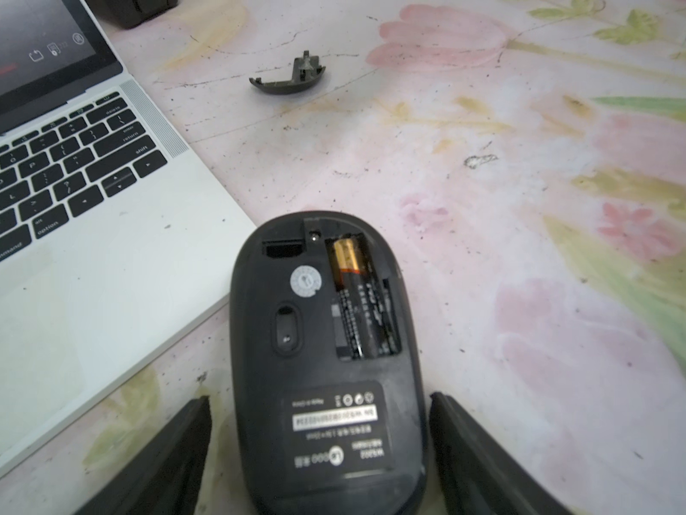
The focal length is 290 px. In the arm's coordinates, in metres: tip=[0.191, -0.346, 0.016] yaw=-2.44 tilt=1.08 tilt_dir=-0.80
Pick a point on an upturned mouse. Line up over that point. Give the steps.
Upturned mouse: at (323, 347)
Spot straight below the gripper: (320, 414)
Gap right in the image ≈ 0.003 m
Gap up in the image ≈ 0.014 m
Image right, in the arm's axes = (cos(yaw), sin(yaw)) = (cos(-2.44), sin(-2.44)) = (-0.764, -0.645)
Image up, in the arm's axes = (-sin(yaw), cos(yaw)) = (0.645, -0.764)
Move = gap right · image right + gap up · image up = 0.003 · (-0.764, -0.645) + 0.014 · (0.645, -0.764) = (0.007, -0.013) m
Target = tip + move = (0.191, -0.346) + (0.007, -0.013) = (0.198, -0.359) m
Distance to move = √(0.007² + (-0.013)²) = 0.015 m
Lined up before the move (within 0.02 m)? 0.015 < 0.02, so yes
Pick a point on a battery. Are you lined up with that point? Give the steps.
Battery: at (359, 303)
Spot straight below the gripper: (320, 414)
Gap right in the image ≈ 0.015 m
Gap up in the image ≈ 0.028 m
Image right, in the arm's axes = (cos(yaw), sin(yaw)) = (cos(-2.44), sin(-2.44)) = (-0.764, -0.645)
Image up, in the arm's axes = (-sin(yaw), cos(yaw)) = (0.645, -0.764)
Move = gap right · image right + gap up · image up = 0.015 · (-0.764, -0.645) + 0.028 · (0.645, -0.764) = (0.007, -0.031) m
Target = tip + move = (0.191, -0.346) + (0.007, -0.031) = (0.198, -0.377) m
Distance to move = √(0.007² + (-0.031)²) = 0.032 m
Lined up (within 0.02 m)? 0.032 ≥ 0.02, so no
